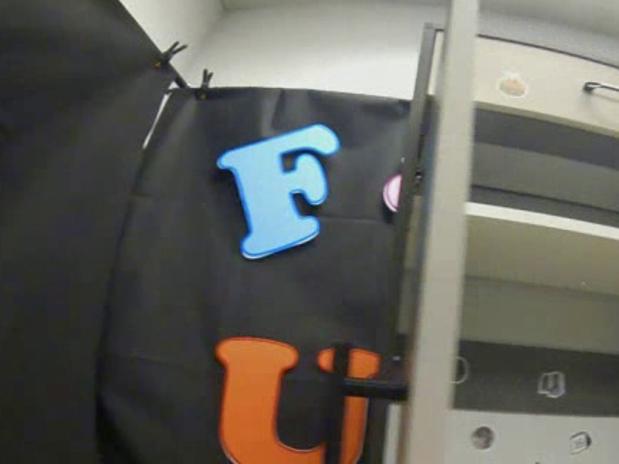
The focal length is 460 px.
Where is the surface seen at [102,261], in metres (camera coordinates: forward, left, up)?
(0.762, 0.374, -0.036)

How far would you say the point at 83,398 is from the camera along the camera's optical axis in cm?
66.4

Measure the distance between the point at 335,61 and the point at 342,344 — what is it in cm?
79.5

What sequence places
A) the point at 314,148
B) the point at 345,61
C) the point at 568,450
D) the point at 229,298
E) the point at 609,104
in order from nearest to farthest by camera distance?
1. the point at 609,104
2. the point at 568,450
3. the point at 229,298
4. the point at 314,148
5. the point at 345,61

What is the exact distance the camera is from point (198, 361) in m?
0.73

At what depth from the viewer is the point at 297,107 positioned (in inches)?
37.69

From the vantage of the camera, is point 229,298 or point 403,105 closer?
point 229,298

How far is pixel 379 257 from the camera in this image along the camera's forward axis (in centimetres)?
78.7

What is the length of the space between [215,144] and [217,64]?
372 mm

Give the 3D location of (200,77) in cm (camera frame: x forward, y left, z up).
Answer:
(103.1, 28.0, 43.5)

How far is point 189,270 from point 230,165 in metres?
0.25

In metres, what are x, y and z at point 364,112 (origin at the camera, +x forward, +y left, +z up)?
(0.920, -0.098, 0.286)

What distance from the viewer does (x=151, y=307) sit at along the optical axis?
30.27 inches

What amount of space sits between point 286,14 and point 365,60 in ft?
1.11

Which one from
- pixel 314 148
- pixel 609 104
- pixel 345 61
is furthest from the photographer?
pixel 345 61

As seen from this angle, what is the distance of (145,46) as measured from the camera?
2.643 ft

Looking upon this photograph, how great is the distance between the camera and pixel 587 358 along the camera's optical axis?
1.725ft

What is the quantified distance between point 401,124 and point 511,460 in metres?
0.73

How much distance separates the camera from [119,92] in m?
0.77

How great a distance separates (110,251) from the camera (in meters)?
0.78

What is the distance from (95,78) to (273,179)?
418 mm

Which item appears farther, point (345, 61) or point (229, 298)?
point (345, 61)

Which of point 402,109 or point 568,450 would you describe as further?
point 402,109
